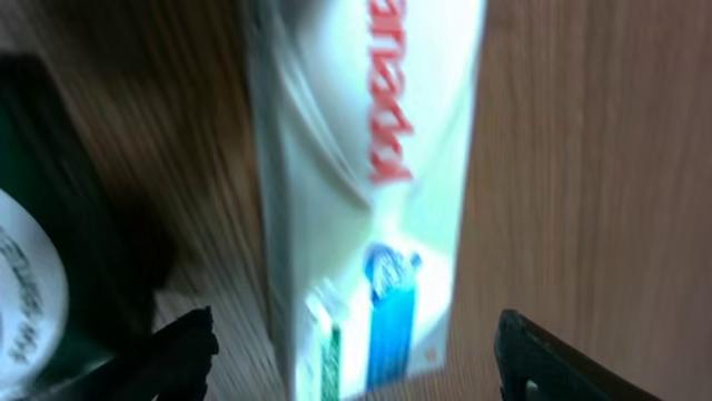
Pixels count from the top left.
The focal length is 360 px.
What's the range from the camera to the point at (307,154) (cm)?
7.6 centimeters
The point at (670,158) or the point at (374,186): which one is farther away from the camera?
the point at (670,158)
Of the point at (556,70) and the point at (395,137), which one is farther from the camera?
the point at (556,70)
Depth reading at the point at (403,74) (cm)?
7.9 centimeters
